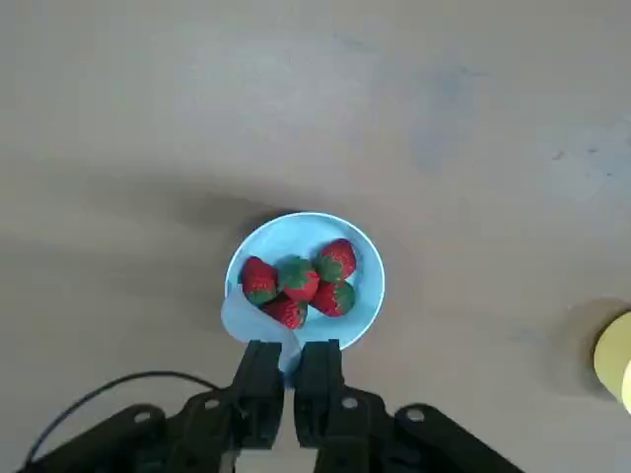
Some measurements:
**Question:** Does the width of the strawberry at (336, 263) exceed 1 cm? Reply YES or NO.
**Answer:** YES.

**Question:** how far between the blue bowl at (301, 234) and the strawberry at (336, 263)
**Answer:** 4 cm.

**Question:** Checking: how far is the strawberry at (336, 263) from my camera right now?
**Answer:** 29 cm.

